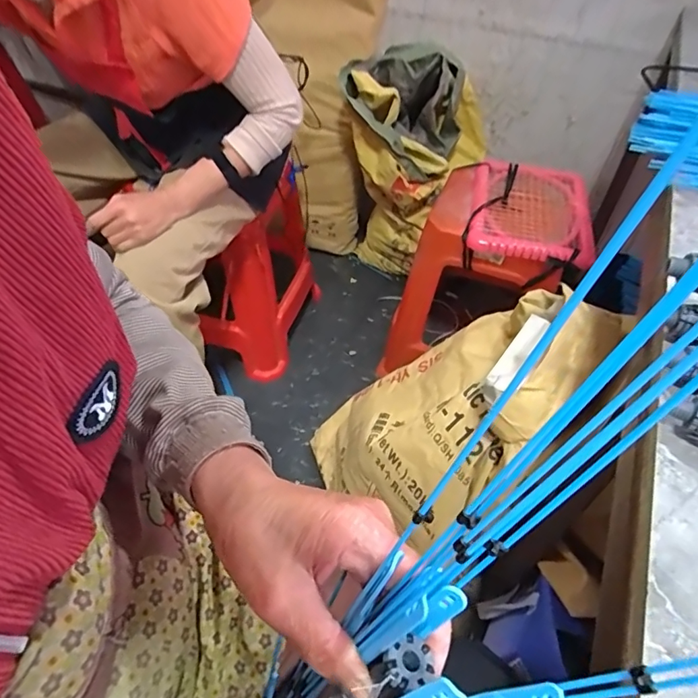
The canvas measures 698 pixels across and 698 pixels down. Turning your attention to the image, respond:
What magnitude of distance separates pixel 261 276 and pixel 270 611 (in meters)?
1.00

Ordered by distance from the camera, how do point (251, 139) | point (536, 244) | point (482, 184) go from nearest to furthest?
point (251, 139) → point (536, 244) → point (482, 184)

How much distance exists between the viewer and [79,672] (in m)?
0.26

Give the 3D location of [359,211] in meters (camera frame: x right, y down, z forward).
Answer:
(0.036, -0.479, 1.716)

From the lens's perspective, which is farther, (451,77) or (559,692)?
(451,77)

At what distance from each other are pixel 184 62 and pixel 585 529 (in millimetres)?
852

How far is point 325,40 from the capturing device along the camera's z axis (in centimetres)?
137.2

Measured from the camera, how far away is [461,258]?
1037mm

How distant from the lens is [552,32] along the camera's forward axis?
4.234 feet

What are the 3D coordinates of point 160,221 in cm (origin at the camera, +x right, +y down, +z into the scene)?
(-30.2, -20.3, 78.6)

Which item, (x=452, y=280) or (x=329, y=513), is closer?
(x=329, y=513)

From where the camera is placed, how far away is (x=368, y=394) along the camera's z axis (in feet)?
3.63

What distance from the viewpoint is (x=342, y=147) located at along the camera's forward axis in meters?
1.52

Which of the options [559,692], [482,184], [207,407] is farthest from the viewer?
[482,184]

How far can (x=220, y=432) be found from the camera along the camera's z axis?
0.937ft

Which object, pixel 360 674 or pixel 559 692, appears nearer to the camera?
pixel 559 692

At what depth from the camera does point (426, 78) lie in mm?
1203

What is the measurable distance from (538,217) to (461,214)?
163 millimetres

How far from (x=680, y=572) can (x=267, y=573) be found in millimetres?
223

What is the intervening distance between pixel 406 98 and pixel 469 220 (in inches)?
18.56

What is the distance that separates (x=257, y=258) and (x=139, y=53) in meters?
0.48

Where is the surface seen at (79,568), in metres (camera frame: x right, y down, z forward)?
(-0.152, 0.124, 0.277)

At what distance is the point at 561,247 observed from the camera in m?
0.98
